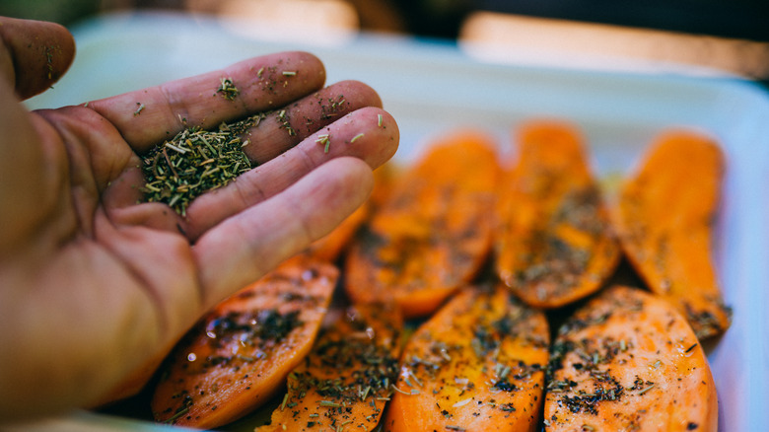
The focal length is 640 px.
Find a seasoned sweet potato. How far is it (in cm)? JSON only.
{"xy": [676, 227], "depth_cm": 27.8}
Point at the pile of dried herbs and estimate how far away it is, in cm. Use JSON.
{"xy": [196, 163], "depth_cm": 21.1}
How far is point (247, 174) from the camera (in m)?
0.208
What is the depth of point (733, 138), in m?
0.317
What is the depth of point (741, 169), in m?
0.299
